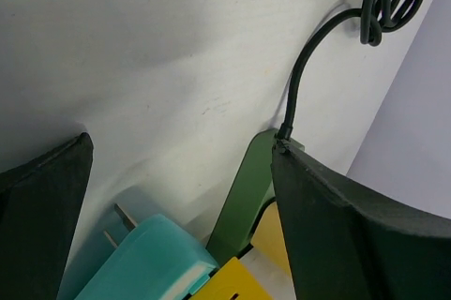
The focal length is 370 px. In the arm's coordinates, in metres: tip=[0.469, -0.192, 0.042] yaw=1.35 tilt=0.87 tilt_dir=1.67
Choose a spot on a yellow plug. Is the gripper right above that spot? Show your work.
Yellow plug: at (231, 298)
Spot straight below the gripper: (132, 114)
Offset right in the picture ≈ 0.019 m
Offset up in the picture ≈ -0.125 m
Picture right, in the arm's axes = (cos(yaw), sin(yaw)) = (cos(1.35), sin(1.35)) = (0.219, 0.976)
Picture up, in the arm's axes = (-sin(yaw), cos(yaw)) = (-0.976, 0.219)
Move = offset right × picture right + offset up × picture up = 0.019 × (0.219, 0.976) + (-0.125) × (-0.976, 0.219) = (0.126, -0.009) m
New position = tip + move = (0.469, -0.192) + (0.126, -0.009) = (0.595, -0.201) m
Distance to move = √(0.126² + (-0.009)²) = 0.126 m
Lined up (within 0.02 m)? 0.126 ≥ 0.02, so no
